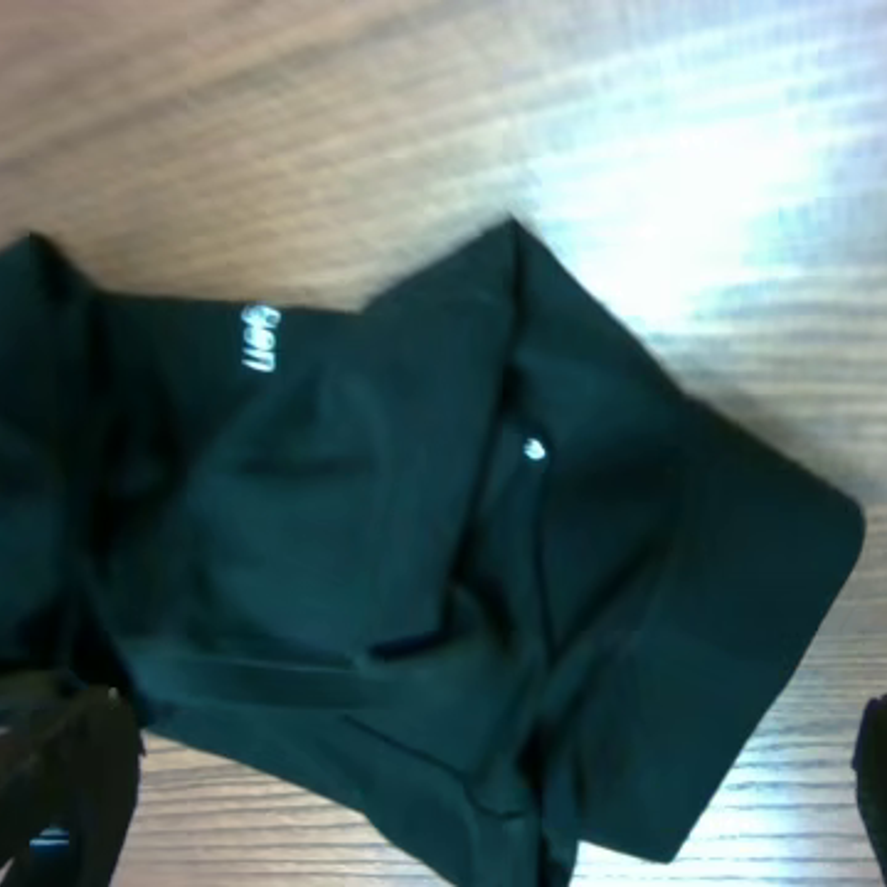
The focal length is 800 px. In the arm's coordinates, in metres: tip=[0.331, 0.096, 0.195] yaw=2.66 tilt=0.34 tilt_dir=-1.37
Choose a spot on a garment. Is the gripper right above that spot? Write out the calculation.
Garment: at (444, 577)
Going straight down, the gripper lands at: (615, 460)
Gap right in the picture ≈ -0.054 m
Gap up in the picture ≈ -0.039 m
Picture right, in the arm's axes = (cos(yaw), sin(yaw)) = (cos(2.66), sin(2.66)) = (-0.886, 0.463)
Picture up, in the arm's axes = (-sin(yaw), cos(yaw)) = (-0.463, -0.886)
Move = gap right × picture right + gap up × picture up = -0.054 × (-0.886, 0.463) + (-0.039) × (-0.463, -0.886) = (0.066, 0.010) m
Goal = tip + move = (0.331, 0.096) + (0.066, 0.010) = (0.397, 0.106) m
Length of the move = √(0.066² + 0.010²) = 0.067 m
Lined up (within 0.02 m)? 0.067 ≥ 0.02, so no
